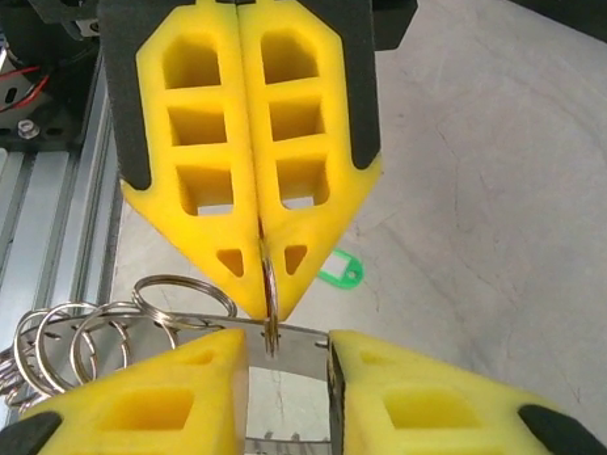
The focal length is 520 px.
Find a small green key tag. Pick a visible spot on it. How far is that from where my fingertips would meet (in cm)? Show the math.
Where the fingertips would meet: pixel (288, 357), depth: about 9.3 cm
Small green key tag: pixel (341, 270), depth: about 31.1 cm
Ahead = object depth - fingertip depth = 31.1 - 9.3 = 21.8 cm
Right of the fingertips: about 3.6 cm
Down from the fingertips: about 3.0 cm
Straight-line distance = sqrt(ahead^2 + right^2 + down^2) = sqrt(21.8^2 + 3.6^2 + 3.0^2) = 22.3 cm
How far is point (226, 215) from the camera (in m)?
0.10
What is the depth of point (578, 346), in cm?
29.3
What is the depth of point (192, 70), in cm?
10.3
